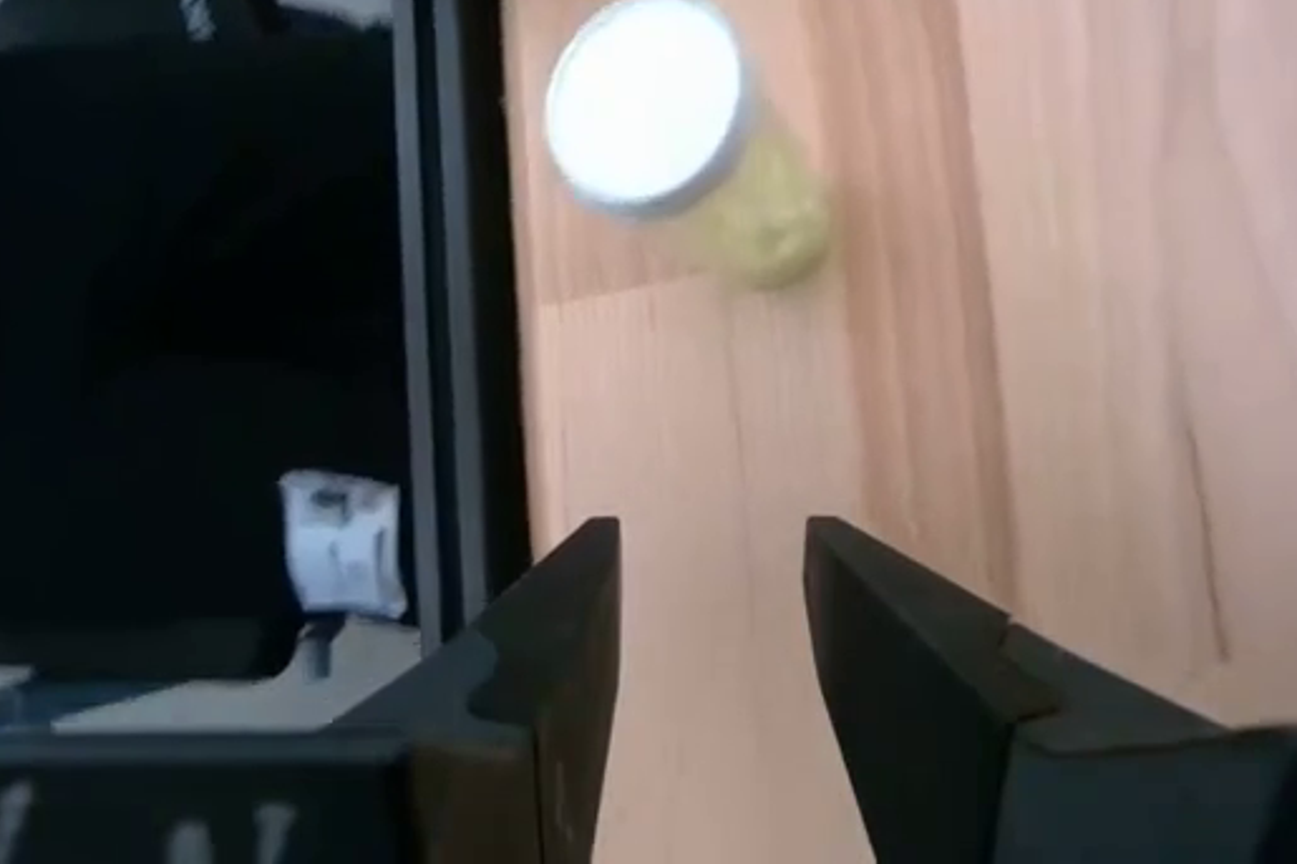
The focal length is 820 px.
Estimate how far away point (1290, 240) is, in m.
0.121
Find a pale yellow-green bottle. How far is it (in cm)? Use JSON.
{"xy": [673, 147], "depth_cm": 9.7}
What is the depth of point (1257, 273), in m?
0.123
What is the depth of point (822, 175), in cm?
15.3
